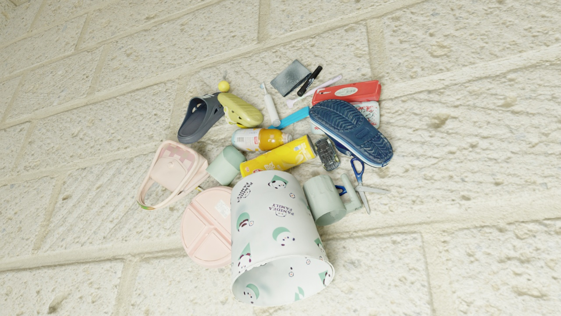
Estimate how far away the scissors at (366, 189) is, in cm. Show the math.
Opposite edges: (353, 157), (385, 193)
Physical span across the line of sight ≈ 12.4 cm
Span in pixels = √((385 − 353)² + (193 − 157)²) = 48 px
Focal length ≈ 400 px
Distance from the camera = focal length × physical span / span in pixels = 400 × 12.4 / 48 = 103.3 cm
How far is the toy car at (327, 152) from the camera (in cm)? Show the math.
Opposite edges: (320, 139), (334, 169)
Physical span across the line of sight ≈ 9.1 cm
Span in pixels = √((334 − 320)² + (169 − 139)²) = 33 px
Distance from the camera = focal length × physical span / span in pixels = 400 × 9.1 / 33 = 110.3 cm
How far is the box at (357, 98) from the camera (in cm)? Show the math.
Opposite edges: (311, 102), (380, 94)
Physical span across the line of sight ≈ 19.9 cm
Span in pixels = √((380 − 311)² + (102 − 94)²) = 69 px
Distance from the camera = focal length × physical span / span in pixels = 400 × 19.9 / 69 = 115.4 cm
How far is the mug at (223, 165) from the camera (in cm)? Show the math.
Opposite edges: (240, 151), (215, 179)
Physical span across the line of sight ≈ 11.2 cm
Span in pixels = √((240 − 215)² + (179 − 151)²) = 38 px
Distance from the camera = focal length × physical span / span in pixels = 400 × 11.2 / 38 = 117.9 cm
